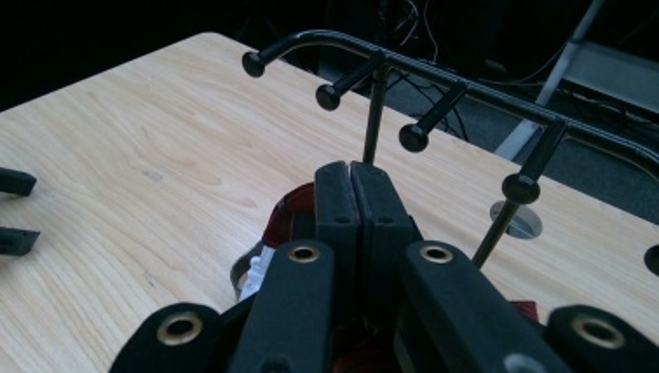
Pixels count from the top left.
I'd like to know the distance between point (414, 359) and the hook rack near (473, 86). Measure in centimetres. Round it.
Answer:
Somewhere around 14 centimetres.
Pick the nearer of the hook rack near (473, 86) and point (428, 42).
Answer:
the hook rack near (473, 86)
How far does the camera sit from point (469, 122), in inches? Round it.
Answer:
I'd say 63 inches.
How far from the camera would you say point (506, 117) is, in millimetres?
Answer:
About 1628 millimetres from the camera.
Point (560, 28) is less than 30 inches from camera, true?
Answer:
No.
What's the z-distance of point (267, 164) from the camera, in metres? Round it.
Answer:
About 0.41 metres from the camera.
